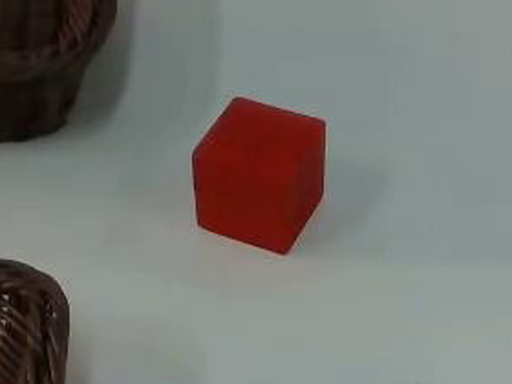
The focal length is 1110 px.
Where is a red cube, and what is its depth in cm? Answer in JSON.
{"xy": [260, 174], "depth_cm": 51.1}
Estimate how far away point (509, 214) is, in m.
0.554
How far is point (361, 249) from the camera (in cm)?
54.2
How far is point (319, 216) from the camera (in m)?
0.559
